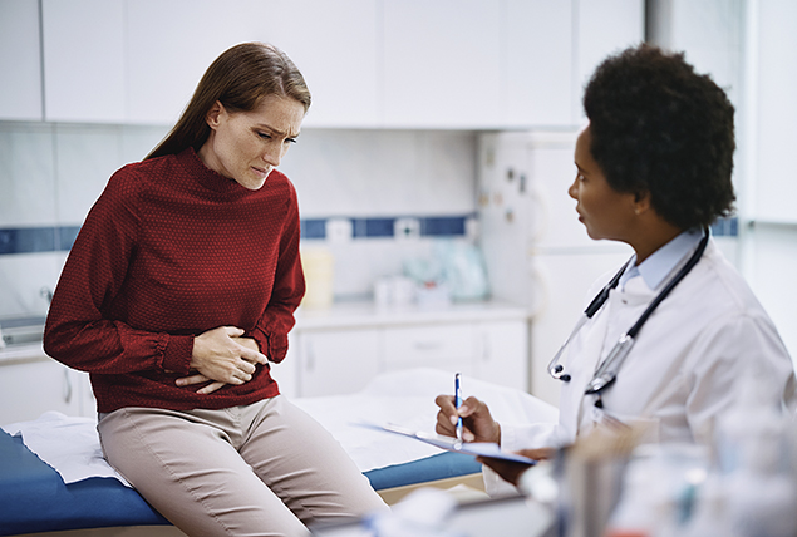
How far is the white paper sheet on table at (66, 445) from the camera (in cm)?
193.8
